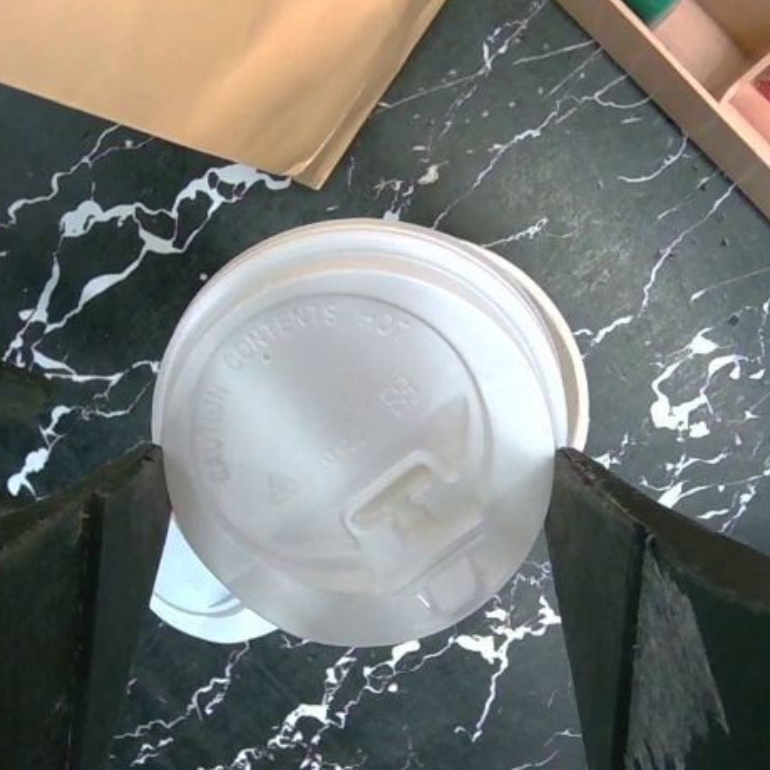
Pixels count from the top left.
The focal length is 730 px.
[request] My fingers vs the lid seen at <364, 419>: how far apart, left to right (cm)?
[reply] right 0.2 cm
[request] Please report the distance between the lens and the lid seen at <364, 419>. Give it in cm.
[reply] 14.3 cm
